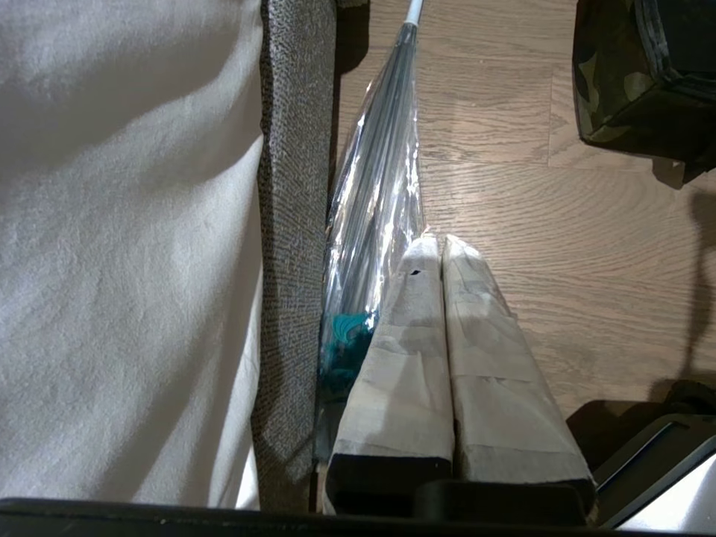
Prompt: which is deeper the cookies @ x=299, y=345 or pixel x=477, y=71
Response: No cookies in view, so I can't say.

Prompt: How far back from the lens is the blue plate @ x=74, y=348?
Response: I can't see the blue plate here.

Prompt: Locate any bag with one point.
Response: x=609, y=89

